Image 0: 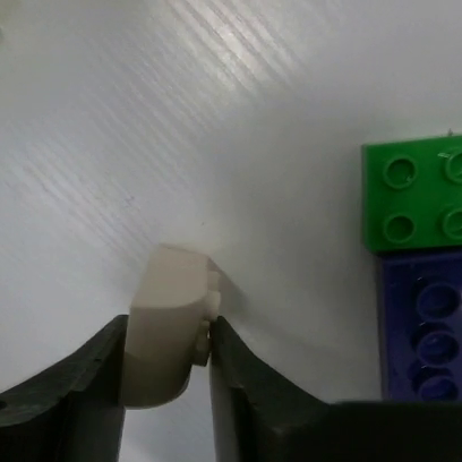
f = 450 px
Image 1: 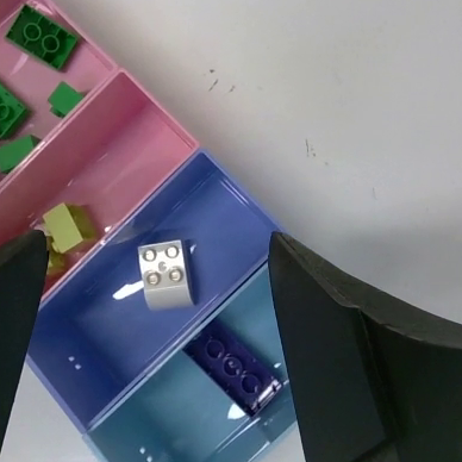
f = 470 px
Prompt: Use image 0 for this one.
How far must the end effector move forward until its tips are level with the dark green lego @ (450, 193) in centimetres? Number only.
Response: 1.5

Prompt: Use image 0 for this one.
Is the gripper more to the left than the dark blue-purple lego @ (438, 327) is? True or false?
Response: true

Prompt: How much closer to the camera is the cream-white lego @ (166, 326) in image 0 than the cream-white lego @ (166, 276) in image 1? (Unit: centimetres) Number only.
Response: 20.5

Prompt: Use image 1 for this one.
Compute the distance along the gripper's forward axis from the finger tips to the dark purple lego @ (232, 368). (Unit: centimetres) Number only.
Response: 2.6

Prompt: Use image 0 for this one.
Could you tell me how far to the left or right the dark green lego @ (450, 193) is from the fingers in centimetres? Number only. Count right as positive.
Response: 8.0

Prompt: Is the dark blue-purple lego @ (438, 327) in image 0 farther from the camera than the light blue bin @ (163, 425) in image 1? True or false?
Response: false

